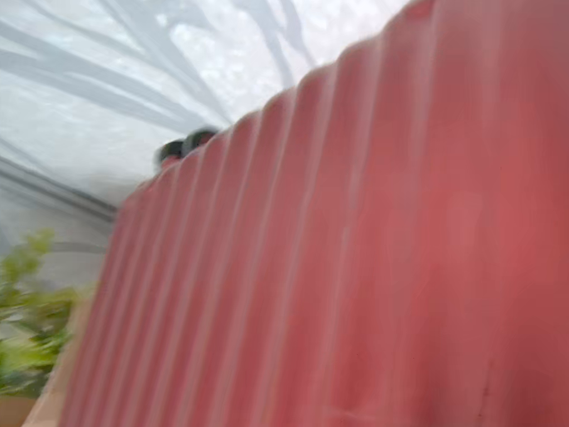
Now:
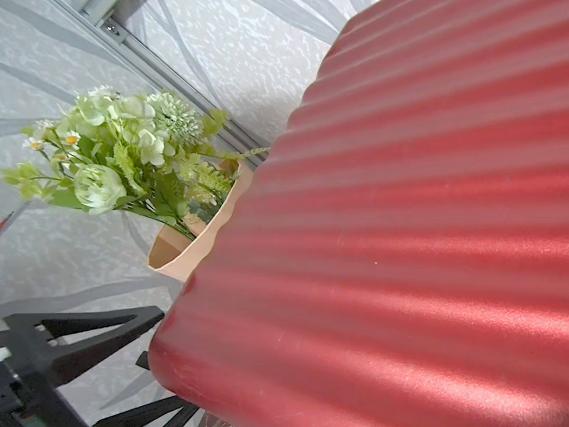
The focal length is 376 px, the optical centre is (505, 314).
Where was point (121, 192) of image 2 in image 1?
out of view
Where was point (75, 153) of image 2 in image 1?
out of view
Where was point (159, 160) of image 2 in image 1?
out of view
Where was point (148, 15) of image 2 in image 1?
out of view
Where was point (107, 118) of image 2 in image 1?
out of view
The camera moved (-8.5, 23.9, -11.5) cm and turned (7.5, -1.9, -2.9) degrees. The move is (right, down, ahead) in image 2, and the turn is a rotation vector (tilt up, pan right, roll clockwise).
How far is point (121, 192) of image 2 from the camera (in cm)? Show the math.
Same point in image 1: out of view, so can't triangulate
Depth ~ 46.1 cm
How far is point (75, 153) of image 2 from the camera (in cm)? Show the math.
Same point in image 1: out of view, so can't triangulate
Depth ~ 46.0 cm
